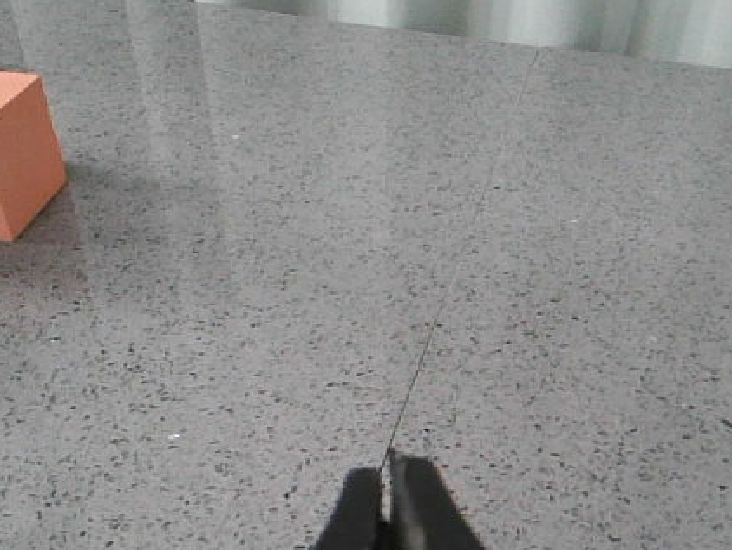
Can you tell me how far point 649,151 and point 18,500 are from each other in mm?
389

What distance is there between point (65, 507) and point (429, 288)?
0.184 meters

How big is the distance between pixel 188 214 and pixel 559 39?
13.31 inches

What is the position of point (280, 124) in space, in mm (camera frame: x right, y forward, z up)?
(-53, 530, 93)

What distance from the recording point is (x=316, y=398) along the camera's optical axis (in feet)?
1.119

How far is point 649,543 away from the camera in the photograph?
0.945 feet

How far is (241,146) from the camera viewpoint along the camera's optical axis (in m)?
0.507

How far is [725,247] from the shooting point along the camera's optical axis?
0.431m

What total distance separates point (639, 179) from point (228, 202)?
9.05 inches

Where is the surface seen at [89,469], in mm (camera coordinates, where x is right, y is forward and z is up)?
(-100, 310, -70)

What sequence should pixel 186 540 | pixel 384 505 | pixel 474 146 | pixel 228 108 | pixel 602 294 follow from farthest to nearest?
pixel 228 108
pixel 474 146
pixel 602 294
pixel 186 540
pixel 384 505

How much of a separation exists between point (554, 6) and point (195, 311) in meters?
0.388

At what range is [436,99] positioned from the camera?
0.560 m

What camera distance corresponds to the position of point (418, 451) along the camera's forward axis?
1.048 feet

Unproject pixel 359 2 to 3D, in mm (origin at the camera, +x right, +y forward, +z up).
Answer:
(-5, 667, 210)

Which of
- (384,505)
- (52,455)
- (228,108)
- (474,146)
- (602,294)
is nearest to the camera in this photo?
(384,505)

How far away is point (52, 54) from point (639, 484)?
491 millimetres

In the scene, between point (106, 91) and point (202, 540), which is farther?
point (106, 91)

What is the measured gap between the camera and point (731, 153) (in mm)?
510

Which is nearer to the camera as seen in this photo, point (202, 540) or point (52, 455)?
point (202, 540)

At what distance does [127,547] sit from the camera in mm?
284

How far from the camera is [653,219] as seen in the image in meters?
0.451

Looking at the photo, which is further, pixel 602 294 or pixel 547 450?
pixel 602 294
